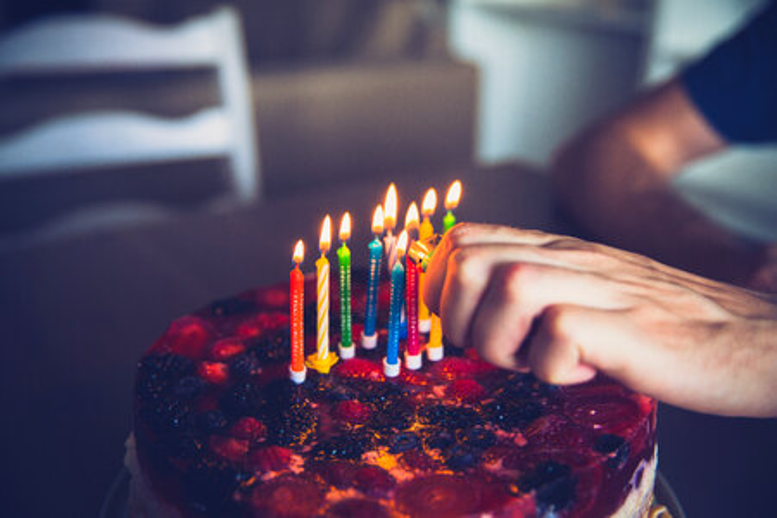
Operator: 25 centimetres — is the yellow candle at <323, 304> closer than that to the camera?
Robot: No.
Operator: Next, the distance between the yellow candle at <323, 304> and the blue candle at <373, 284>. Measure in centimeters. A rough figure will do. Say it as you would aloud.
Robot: Three centimetres.
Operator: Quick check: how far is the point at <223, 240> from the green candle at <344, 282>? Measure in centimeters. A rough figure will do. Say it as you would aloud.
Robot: Twenty-eight centimetres.
